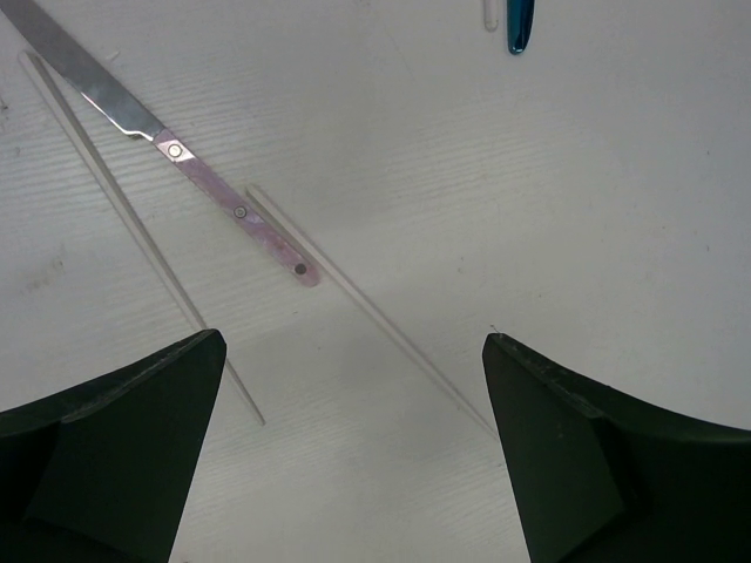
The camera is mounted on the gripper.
Query: What distance lies between the pink-handled knife near (236, 210) and the tips of the gripper? A rough figure will do.
Result: 6 inches away.
